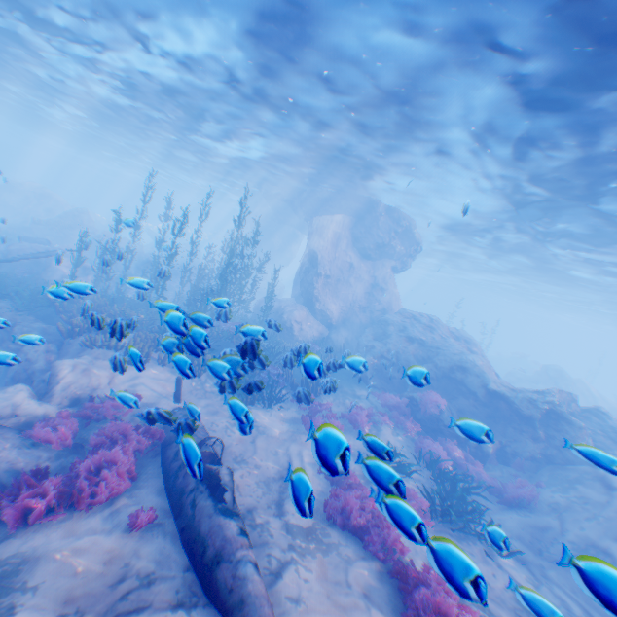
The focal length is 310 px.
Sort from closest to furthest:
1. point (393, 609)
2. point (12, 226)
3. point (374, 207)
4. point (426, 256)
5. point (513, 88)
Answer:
point (393, 609), point (513, 88), point (374, 207), point (12, 226), point (426, 256)

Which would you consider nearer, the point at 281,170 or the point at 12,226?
the point at 281,170

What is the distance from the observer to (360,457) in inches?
165

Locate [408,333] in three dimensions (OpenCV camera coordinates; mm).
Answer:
(6383, 1582, 19865)

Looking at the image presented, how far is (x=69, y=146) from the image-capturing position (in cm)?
5039

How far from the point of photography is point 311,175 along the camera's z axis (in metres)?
23.7

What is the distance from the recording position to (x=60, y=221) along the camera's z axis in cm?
2811

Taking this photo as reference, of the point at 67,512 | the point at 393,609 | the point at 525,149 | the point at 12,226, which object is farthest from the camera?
the point at 12,226

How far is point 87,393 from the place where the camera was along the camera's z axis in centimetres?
943

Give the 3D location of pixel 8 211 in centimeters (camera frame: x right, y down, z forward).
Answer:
(-3145, -1016, 3271)

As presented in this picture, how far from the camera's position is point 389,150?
15.6 meters

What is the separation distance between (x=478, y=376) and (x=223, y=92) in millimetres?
19014

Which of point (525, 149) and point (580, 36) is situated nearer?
point (580, 36)

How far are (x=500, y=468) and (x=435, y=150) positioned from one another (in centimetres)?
1408

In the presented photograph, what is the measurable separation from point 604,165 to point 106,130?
39.1 m

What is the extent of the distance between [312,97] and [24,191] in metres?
36.5

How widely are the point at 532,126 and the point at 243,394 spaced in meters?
14.3

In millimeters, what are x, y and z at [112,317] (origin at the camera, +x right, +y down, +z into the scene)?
(-9197, 433, 14632)

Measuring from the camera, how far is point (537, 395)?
13659 millimetres

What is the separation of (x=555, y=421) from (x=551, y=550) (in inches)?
228

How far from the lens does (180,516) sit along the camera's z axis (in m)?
5.98

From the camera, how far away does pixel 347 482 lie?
9366 mm
